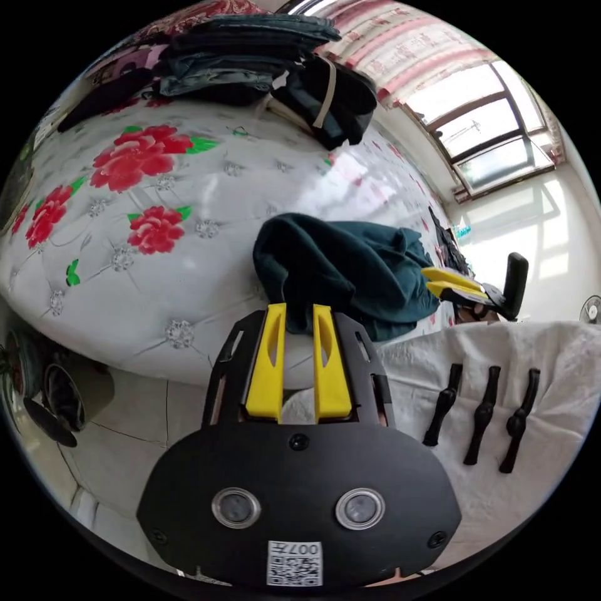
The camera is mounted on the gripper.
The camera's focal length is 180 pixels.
### farther from camera: the point at column 432, row 226 than the point at column 247, row 164?
Yes

### What's the range from the camera to the point at column 303, row 157 in metres? Digits only.
0.438

### Please report how much more distance separates the camera from the point at column 314, row 162 than from the point at column 180, row 188. Report lengths in metres. Digits only.
0.220

### Less than 3m between the lens and the point at column 429, row 201?
Yes

